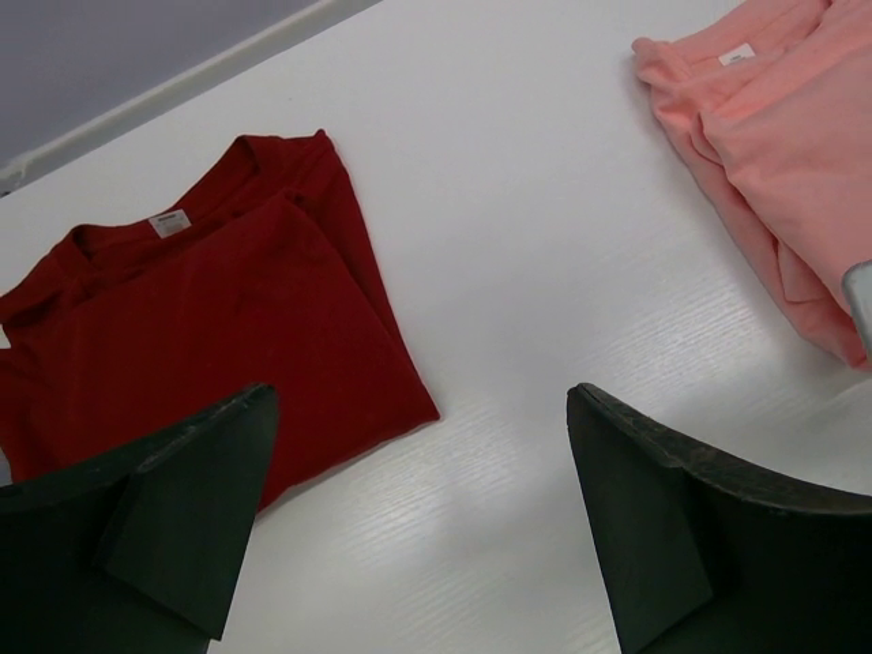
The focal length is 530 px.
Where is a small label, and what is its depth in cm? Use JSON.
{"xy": [170, 224], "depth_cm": 40.2}
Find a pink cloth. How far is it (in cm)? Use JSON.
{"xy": [770, 128], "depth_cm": 33.2}
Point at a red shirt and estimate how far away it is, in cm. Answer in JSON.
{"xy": [134, 327], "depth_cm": 37.0}
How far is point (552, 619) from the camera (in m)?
0.31
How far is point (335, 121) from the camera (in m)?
0.43
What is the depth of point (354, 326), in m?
0.35
